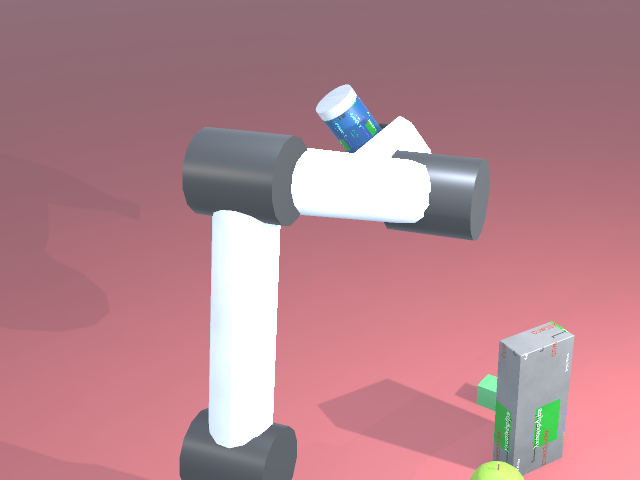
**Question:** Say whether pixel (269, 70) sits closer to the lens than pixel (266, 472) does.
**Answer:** No.

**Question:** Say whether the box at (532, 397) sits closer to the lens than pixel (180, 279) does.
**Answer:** Yes.

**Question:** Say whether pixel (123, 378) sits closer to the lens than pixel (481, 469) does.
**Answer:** No.

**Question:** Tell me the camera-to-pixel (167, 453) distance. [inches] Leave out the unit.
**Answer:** 47

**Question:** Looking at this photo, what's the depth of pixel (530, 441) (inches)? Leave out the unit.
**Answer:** 43

